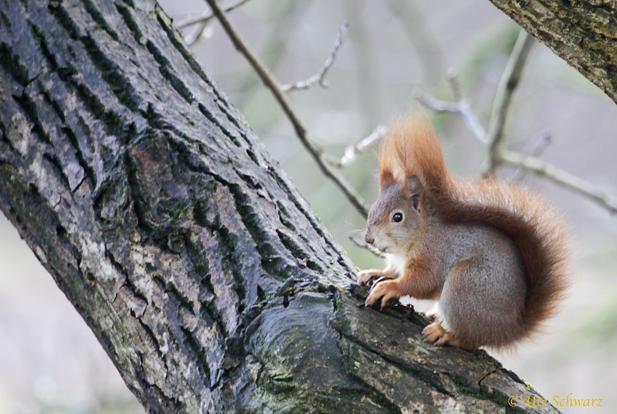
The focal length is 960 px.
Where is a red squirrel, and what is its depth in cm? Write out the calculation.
Pixel: (463, 246)
Endpoints: (379, 154), (540, 326)
Span in the image = √((540 - 379)² + (326 - 154)²) = 236 px
Real span ≈ 18.5 cm
Depth = focal length · real span / span in the image = 960 · 18.5 / 236 = 75.3 cm
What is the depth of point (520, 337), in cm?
75.2
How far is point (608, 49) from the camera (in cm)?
61.9
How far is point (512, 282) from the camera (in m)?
0.743
